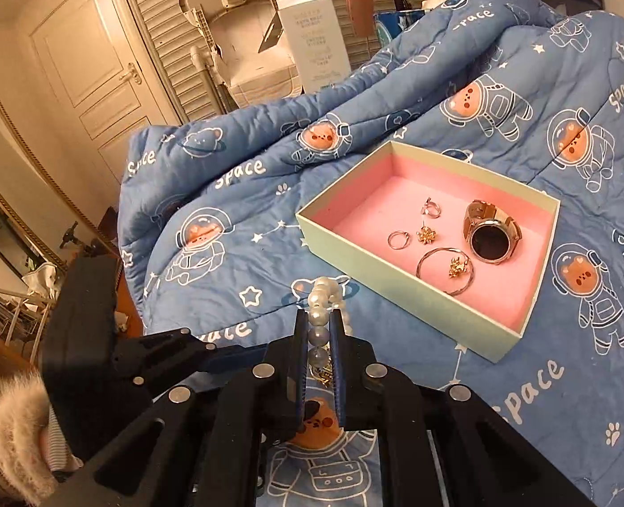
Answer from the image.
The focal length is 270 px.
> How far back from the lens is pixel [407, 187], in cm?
The depth is 29.3 centimeters.
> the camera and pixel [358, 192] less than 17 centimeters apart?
No.
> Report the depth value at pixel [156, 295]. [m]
Depth: 0.292 meters.
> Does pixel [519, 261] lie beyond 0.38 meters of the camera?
No.
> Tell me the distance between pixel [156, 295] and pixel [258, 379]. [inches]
I get 11.0 inches.
